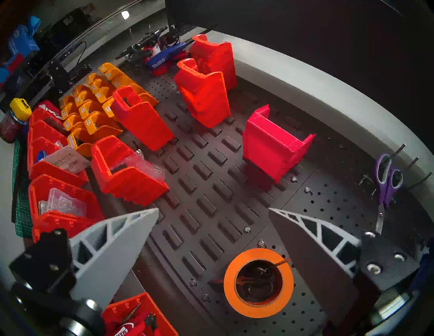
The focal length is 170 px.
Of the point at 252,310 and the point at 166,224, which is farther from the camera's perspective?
the point at 166,224

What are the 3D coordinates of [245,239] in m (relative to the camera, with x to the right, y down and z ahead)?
(0.065, 0.148, 0.326)

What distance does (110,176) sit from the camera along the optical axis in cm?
25.4

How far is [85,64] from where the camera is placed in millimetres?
1067

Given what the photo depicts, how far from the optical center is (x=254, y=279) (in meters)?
0.271

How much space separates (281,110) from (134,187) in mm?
416

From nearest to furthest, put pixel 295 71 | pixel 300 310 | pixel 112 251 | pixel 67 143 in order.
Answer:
pixel 112 251, pixel 300 310, pixel 67 143, pixel 295 71

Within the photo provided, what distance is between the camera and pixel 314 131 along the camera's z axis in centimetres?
40.1

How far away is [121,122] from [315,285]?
404mm

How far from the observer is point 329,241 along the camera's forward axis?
0.223ft

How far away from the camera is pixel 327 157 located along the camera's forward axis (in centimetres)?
36.5

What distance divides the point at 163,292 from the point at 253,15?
85.1cm

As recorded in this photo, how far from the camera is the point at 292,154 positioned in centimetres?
24.9

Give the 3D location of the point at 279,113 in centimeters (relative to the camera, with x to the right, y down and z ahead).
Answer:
(18.0, -14.7, 44.1)

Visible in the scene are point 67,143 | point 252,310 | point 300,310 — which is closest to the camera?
point 252,310

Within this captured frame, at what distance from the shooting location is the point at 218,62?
1.320 ft

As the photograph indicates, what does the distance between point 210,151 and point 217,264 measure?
262 mm

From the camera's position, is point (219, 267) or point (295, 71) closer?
point (219, 267)

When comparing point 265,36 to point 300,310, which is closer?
point 300,310

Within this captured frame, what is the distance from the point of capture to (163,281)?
324 millimetres

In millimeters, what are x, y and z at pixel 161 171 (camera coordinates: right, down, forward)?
(-126, 11, 389)

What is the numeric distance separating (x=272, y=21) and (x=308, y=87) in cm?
28.4

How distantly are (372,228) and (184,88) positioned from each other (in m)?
0.505
